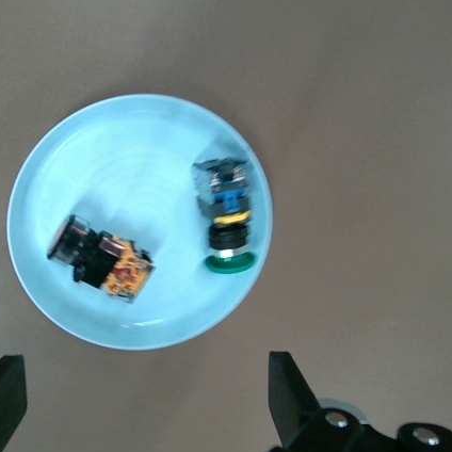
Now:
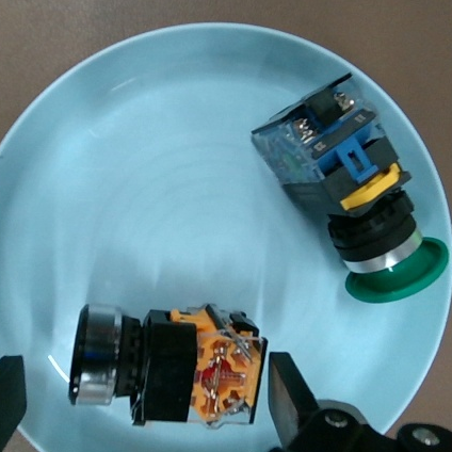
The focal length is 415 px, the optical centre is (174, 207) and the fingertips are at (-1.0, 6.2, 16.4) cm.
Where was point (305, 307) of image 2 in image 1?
[182, 262]
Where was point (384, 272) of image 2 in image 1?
[224, 259]
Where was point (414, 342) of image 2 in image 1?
[227, 298]
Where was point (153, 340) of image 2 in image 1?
[100, 244]
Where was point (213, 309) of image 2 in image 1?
[134, 243]
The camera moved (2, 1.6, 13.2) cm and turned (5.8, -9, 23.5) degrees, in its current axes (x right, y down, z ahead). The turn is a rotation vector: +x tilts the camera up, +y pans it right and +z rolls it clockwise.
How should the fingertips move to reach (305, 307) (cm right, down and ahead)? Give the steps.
In image 1: (182, 262)
Lens distortion: small, but there's too little parallax to triangulate reliably
Depth: about 17.4 cm
Right of the camera = (x - centre x) * depth / focal length = (305 - 174) * 17.4 / 415 = 5.5 cm
Down from the camera = (y - centre y) * depth / focal length = (307 - 207) * 17.4 / 415 = 4.2 cm
Offset = (right, down, depth) - fingertips = (5.5, 4.2, 17.4) - (-1.0, 6.2, 16.4) = (6.5, -2.0, 1.0) cm
Would closing now pinch that exact spot? no
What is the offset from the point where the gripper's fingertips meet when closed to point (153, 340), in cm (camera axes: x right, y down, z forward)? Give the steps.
In image 1: (100, 244)
Lens distortion: small
With the camera's turn undone = (100, 244) rotated by (-5.8, 9, -23.5) degrees = (193, 299)
Disparity in y = 299 - 340 = -41 px
Pixels from centre = 299 - 207 = 92 px
Depth = (focal length * move down - pixels from centre * move ahead) / disparity = (415 * 1.6 - 92 * 13.2) / (-41) = (664 - 1214.4) / (-41) = -550.4 / (-41) = 13.4 cm
Right of the camera = (x - centre x) * depth / focal length = (153 - 174) * 13.4 / 415 = -0.7 cm
Down from the camera = (y - centre y) * depth / focal length = (340 - 207) * 13.4 / 415 = 4.3 cm
Offset = (right, down, depth) - fingertips = (-0.7, 4.3, 13.4) - (-1.0, 6.2, 16.4) = (0.3, -1.9, -3.0) cm
Would closing now pinch that exact spot? no
